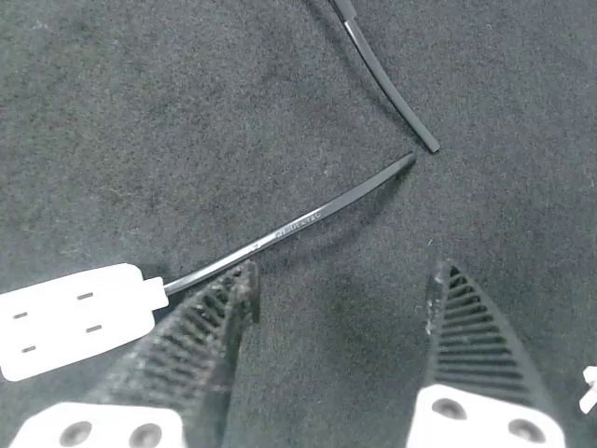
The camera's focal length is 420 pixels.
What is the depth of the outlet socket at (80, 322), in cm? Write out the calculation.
Physical size: about 2.9 cm
Edges: (67, 276), (90, 356)
Size in the image = sqrt((90 - 67)^2 + (356 - 276)^2) = 83 px
Depth = focal length * physical size / size in the image = 420 * 2.9 / 83 = 14.7 cm
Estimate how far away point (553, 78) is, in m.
0.21
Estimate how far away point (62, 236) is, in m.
0.17
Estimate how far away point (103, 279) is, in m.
0.15
